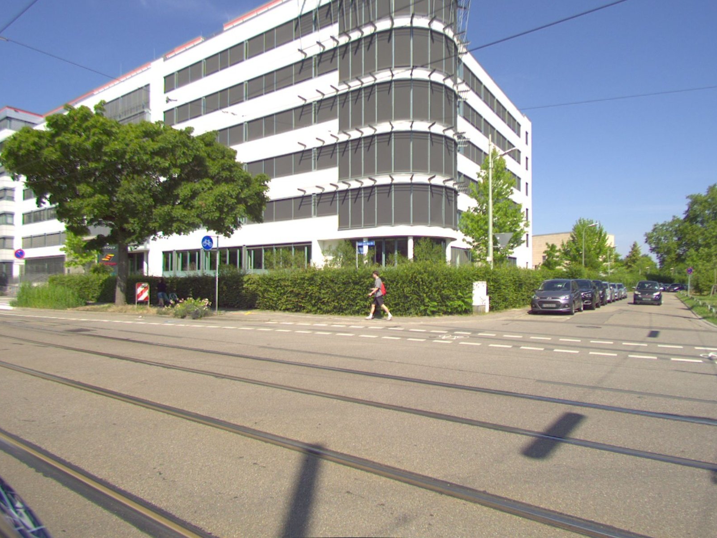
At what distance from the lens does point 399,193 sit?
26.8 metres

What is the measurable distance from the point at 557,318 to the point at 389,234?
1157 centimetres

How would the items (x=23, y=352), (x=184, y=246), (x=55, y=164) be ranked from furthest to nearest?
(x=184, y=246) → (x=55, y=164) → (x=23, y=352)

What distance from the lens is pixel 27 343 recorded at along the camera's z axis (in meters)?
10.9

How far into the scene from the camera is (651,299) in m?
28.8

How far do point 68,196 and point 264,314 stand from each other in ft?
35.7

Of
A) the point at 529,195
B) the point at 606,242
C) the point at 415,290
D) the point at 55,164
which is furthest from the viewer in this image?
the point at 606,242

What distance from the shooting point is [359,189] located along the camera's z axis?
1096 inches

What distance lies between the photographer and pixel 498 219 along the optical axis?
25350 mm

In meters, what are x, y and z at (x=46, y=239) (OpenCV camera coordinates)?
(-37.87, -3.47, 54.02)

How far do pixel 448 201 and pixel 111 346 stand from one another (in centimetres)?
2168

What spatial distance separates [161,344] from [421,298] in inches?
398

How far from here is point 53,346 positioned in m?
10.5

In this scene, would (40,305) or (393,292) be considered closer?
(393,292)

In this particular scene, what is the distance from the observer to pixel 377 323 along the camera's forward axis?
15.9 meters

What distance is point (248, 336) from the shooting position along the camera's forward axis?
12062mm

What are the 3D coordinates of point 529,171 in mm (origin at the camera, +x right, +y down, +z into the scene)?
(21446, -11859, 56407)

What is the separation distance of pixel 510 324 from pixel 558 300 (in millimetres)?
4347

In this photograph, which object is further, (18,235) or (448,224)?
(18,235)

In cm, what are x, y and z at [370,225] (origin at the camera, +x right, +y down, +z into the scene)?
(75, -258, 2742)

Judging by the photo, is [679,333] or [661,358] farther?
[679,333]

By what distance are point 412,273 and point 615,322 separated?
24.2 feet

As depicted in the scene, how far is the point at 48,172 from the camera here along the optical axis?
932 inches
